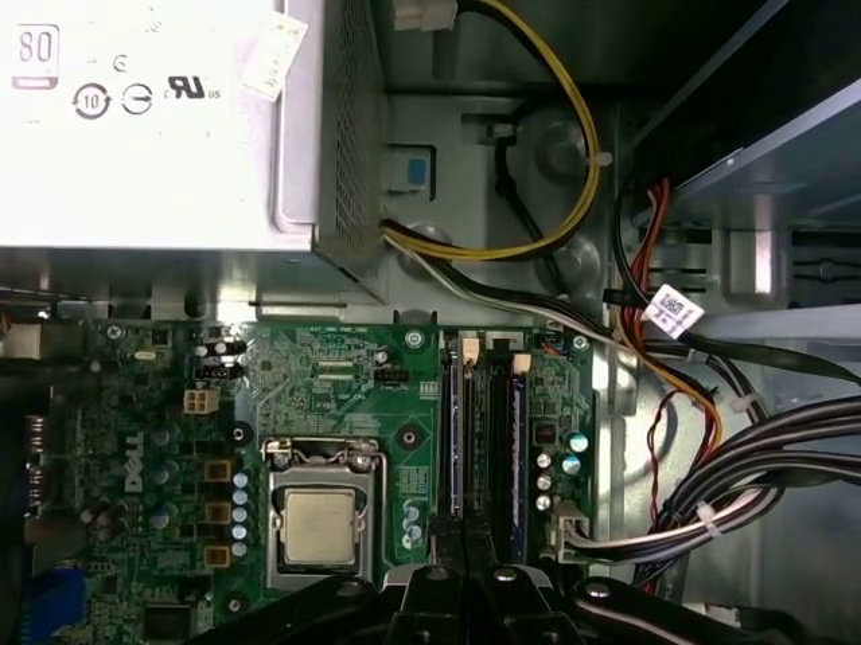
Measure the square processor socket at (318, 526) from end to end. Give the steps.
True size ≈ 3.2 cm
Edge pixels: (318, 489), (318, 565)
Size in pixels = 565 - 489 = 76 px
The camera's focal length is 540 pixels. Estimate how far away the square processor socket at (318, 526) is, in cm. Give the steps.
Distance = focal length × true size / size in pixels = 540 × 3.2 / 76 = 22.7 cm
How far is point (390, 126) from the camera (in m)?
0.247
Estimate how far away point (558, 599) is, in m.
0.101
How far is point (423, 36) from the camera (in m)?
0.194
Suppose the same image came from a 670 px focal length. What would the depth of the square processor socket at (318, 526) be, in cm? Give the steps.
Distance = focal length × true size / size in pixels = 670 × 3.2 / 76 = 28.2 cm
